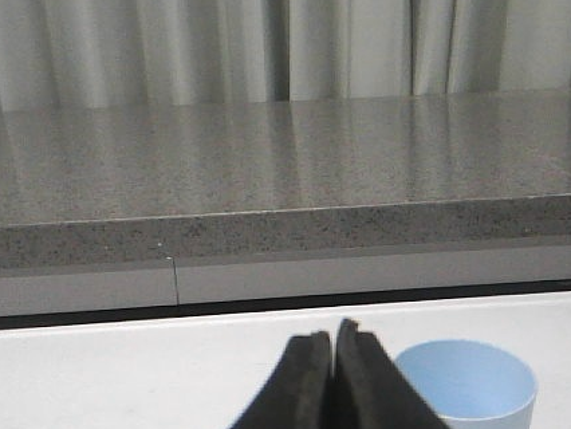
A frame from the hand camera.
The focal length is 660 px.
Checking: how far is the point at 535,260 from my camera right now?
roughly 59.7 cm
Give me the direct distance from the point at 19,393 to the point at 535,260.
roughly 44.7 cm
In this picture, how far from the camera is the point at 464,319?
roughly 55.8 cm
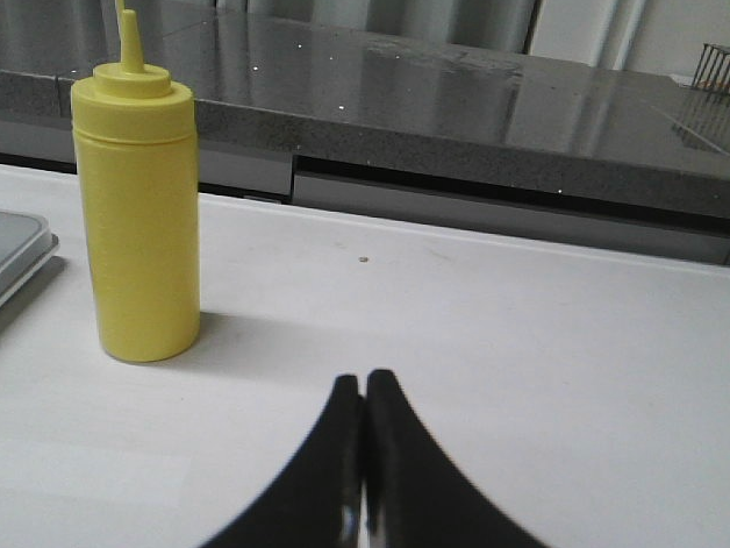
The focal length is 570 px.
Checking: how far is the point at 300,498 from my camera right now?
roughly 7.2 cm
Give me the direct distance from the point at 709,368 to the point at 627,31.
roughly 79.3 cm
In this picture, how far from the camera is the point at 428,192?
roughly 59.0 cm
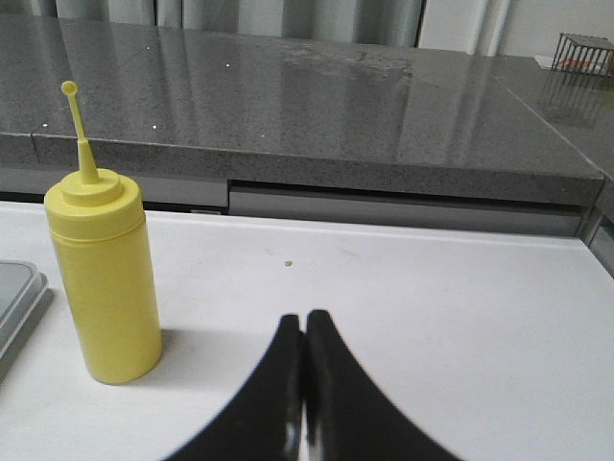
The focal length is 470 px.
Checking: how far is the point at 336,39 from my camera right now?
roughly 110.0 cm
Give me the direct distance from the point at 402,107 to the point at 387,190.
roughly 21.0 cm
In this picture, how far from the camera is the point at 37,258?
roughly 51.4 cm
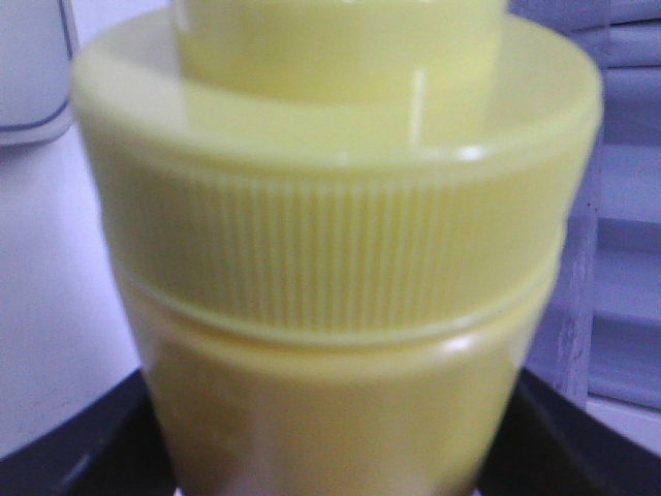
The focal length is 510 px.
Checking: how far is the point at 447,87 from my camera right now?
roughly 7.5 cm
Give me the direct distance from the point at 85,198 to the point at 536,284.
roughly 18.6 cm
In this picture, how far from the camera is the point at 89,239?
roughly 21.9 cm
